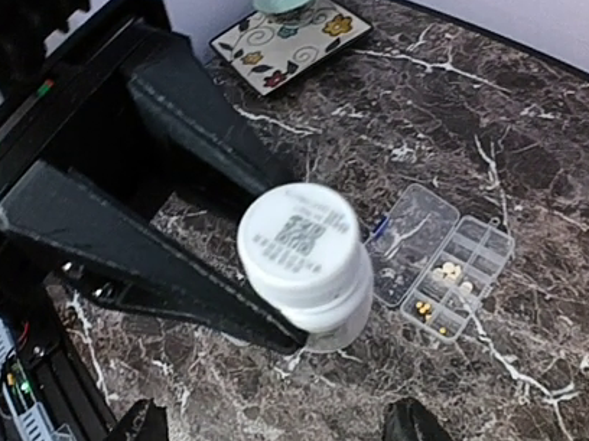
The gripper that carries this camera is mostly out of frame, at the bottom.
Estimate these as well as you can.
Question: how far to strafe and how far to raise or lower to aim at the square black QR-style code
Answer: 0.5 cm right, then 3.2 cm up

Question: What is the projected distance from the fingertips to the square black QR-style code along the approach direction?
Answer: 2.4 cm

